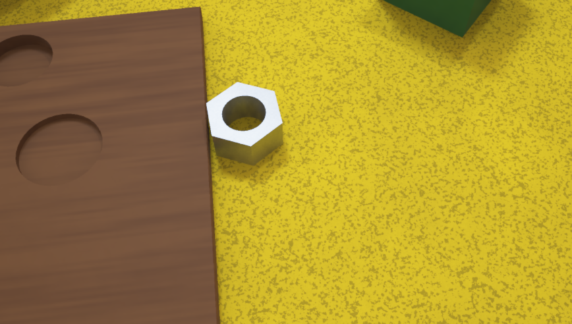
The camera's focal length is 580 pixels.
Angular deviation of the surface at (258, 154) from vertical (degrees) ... 0
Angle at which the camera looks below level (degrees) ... 58
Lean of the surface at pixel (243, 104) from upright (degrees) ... 0
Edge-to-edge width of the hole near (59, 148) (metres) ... 0.040
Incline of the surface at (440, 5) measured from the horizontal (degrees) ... 90
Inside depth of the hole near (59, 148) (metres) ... 0.004
